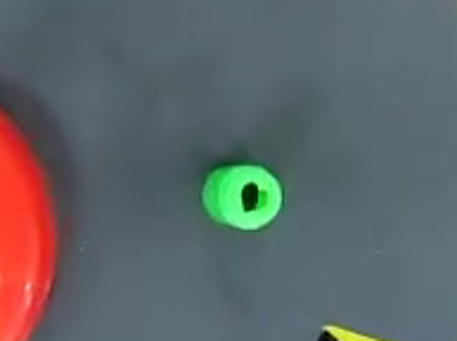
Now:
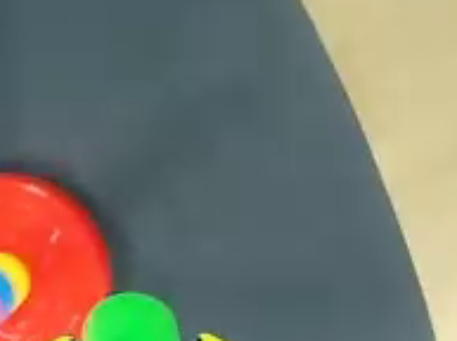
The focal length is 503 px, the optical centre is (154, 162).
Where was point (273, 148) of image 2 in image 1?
out of view
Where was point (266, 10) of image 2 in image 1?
out of view
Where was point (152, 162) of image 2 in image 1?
out of view
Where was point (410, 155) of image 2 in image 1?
hidden
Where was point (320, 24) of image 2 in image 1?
out of view
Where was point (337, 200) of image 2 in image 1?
out of view
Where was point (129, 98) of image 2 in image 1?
out of view
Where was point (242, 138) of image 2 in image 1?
out of view
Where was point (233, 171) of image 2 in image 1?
out of view
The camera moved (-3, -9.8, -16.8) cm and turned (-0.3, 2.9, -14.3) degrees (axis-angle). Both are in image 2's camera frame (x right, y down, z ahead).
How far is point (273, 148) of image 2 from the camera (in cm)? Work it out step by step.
In image 1: out of view, so can't triangulate
Estimated depth ≈ 41.7 cm
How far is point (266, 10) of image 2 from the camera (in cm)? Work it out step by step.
In image 1: out of view, so can't triangulate
Estimated depth ≈ 41.9 cm
